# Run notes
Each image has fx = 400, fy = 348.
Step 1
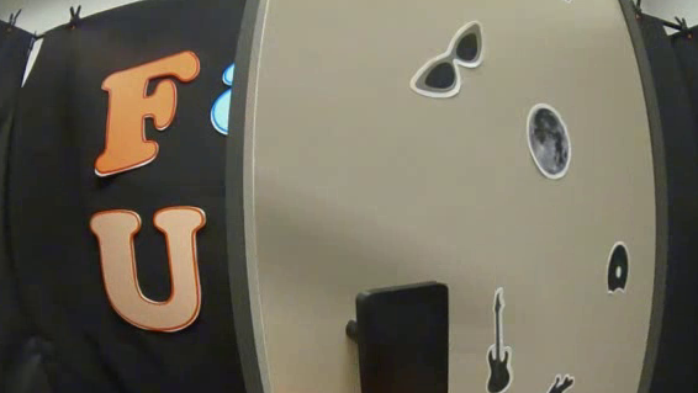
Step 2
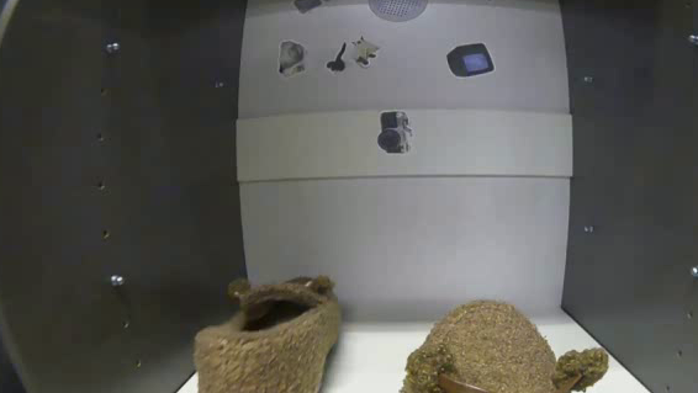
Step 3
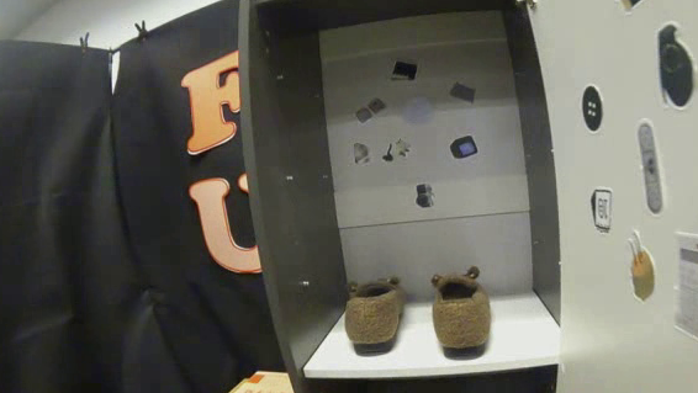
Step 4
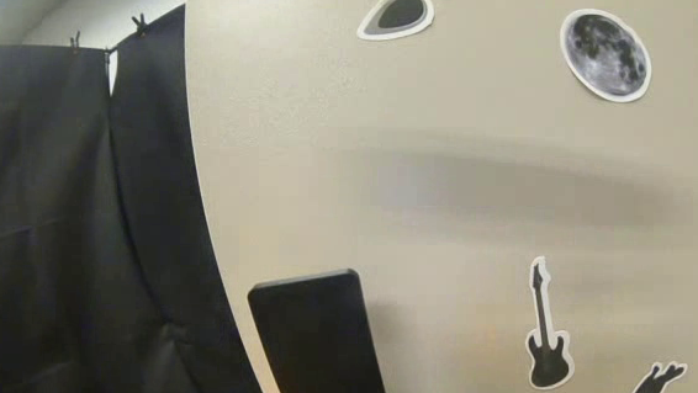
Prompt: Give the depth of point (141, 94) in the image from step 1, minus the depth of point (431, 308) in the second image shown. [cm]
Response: 39.6 cm

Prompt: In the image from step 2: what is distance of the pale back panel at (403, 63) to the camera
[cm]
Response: roughly 37.8 cm

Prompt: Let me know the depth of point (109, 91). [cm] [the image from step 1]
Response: roughly 79.4 cm

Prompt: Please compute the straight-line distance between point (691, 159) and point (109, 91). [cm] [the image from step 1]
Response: roughly 145.9 cm

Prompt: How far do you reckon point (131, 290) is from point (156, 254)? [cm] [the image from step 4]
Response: roughly 12.6 cm

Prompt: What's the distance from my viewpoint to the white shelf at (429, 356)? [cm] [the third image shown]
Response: roughly 44.9 cm

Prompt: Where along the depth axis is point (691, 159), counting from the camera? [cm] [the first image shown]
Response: roughly 79.0 cm

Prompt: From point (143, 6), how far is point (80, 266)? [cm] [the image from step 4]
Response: roughly 91.2 cm

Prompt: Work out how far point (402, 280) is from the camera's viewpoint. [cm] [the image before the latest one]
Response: roughly 71.4 cm

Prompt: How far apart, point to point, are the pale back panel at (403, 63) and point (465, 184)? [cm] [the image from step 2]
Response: roughly 15.0 cm

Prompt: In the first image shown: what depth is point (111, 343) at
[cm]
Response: roughly 70.4 cm

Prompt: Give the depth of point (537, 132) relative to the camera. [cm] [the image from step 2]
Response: roughly 36.1 cm

